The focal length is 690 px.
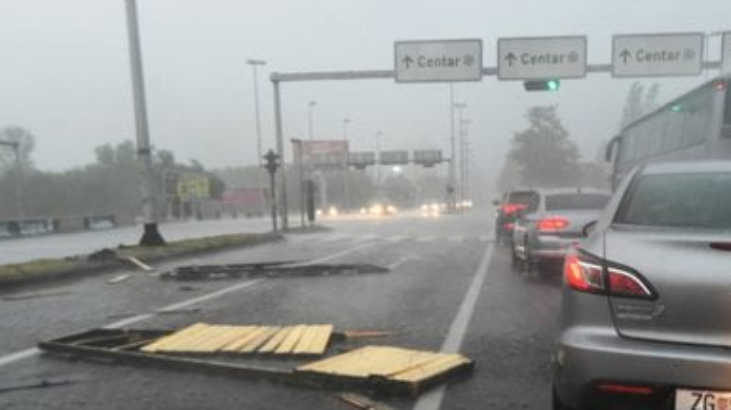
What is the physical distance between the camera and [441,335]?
23.2 feet

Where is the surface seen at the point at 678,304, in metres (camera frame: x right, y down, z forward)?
(1.45, 0.46, 3.11)

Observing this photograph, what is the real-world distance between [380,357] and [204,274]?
836 cm

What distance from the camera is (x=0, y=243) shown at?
30.2 m

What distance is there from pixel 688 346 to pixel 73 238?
34356mm

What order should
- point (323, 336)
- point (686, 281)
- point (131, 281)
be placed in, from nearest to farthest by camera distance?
1. point (686, 281)
2. point (323, 336)
3. point (131, 281)

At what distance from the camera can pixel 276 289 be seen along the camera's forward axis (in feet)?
36.2

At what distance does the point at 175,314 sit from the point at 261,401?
4.41 meters

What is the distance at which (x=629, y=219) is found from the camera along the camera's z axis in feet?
12.6

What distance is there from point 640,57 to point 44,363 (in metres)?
24.0

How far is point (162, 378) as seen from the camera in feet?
18.3

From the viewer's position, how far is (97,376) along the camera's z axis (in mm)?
5693

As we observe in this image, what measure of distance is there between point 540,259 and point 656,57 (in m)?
16.7

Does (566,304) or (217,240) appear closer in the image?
(566,304)

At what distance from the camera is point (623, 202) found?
4024 millimetres

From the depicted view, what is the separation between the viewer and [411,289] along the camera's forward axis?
1071cm

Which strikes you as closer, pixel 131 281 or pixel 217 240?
pixel 131 281

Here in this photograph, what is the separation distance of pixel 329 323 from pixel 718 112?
11.8 metres

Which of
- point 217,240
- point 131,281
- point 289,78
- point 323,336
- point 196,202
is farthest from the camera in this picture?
point 196,202

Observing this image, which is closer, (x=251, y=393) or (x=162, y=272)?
(x=251, y=393)

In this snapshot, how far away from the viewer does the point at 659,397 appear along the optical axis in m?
3.09

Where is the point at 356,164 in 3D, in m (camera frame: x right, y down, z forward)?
(-0.96, -4.41, 76.92)

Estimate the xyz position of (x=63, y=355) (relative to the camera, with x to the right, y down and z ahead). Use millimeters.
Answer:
(-2776, 1402, 6523)
